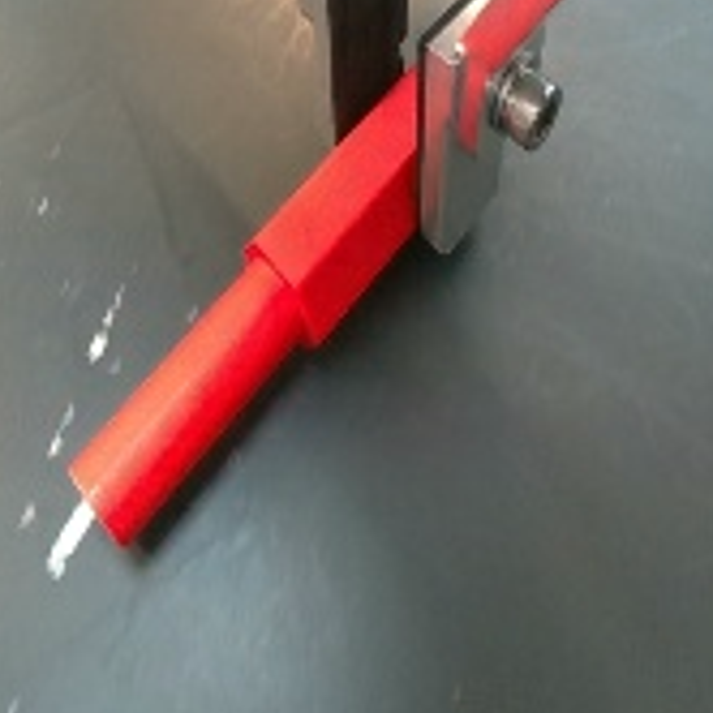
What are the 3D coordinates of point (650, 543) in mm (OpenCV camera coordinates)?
(57, 27, 129)

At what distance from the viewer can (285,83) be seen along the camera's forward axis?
16.8 cm

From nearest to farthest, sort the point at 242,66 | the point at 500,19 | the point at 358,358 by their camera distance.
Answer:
the point at 500,19 → the point at 358,358 → the point at 242,66

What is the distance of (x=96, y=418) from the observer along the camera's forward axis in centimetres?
13.9

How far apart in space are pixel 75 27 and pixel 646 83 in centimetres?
15.0

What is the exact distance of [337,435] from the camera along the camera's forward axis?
137 millimetres

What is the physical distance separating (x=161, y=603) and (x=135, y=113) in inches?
3.57

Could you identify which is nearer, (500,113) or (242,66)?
(500,113)

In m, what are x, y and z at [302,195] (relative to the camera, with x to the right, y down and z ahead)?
(-0.012, -0.027, 0.146)

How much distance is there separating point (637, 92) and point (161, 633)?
14.5cm

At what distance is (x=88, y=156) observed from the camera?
0.16 meters

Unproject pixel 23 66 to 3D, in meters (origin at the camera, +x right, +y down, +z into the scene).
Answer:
(-0.086, -0.057, 0.171)

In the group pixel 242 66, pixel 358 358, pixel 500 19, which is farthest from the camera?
pixel 242 66

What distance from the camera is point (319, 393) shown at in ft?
0.46

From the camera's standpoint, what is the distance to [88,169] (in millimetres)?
160

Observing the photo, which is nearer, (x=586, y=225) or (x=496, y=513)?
(x=496, y=513)

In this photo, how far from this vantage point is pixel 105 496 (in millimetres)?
132

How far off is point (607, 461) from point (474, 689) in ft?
0.14

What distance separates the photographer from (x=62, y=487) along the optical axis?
134 mm

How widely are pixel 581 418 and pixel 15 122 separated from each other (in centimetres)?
14.5

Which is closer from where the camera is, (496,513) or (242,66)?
(496,513)

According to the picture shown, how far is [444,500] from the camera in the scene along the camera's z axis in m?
0.13

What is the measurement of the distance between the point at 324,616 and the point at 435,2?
0.12 m
